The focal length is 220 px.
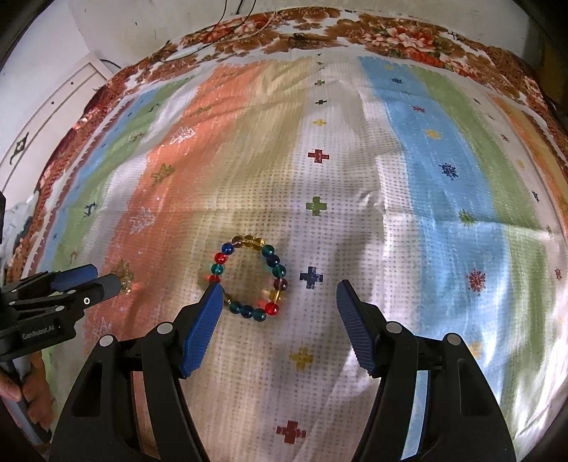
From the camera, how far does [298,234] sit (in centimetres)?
16.7

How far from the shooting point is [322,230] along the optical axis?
0.540ft

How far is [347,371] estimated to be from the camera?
0.383 feet

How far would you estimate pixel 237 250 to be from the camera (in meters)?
0.17

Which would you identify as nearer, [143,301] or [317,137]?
[143,301]

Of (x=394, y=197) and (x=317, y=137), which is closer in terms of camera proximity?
(x=394, y=197)

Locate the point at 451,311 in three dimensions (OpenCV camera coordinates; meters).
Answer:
(0.125, 0.059, 0.119)

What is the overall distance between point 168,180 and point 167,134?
11.1 cm

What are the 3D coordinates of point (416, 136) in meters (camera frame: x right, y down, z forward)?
(0.151, -0.109, 0.197)

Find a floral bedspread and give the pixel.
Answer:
(390, 32)

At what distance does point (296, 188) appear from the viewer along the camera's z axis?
184 millimetres

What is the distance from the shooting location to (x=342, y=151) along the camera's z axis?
0.648 feet

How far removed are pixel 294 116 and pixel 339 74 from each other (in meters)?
0.15

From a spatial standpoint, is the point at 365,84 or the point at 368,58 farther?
the point at 368,58

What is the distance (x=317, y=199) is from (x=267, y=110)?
0.17 metres

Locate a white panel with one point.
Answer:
(46,117)

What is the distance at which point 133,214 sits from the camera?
0.708ft

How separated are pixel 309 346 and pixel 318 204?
0.352 ft

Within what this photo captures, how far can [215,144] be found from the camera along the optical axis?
242 millimetres
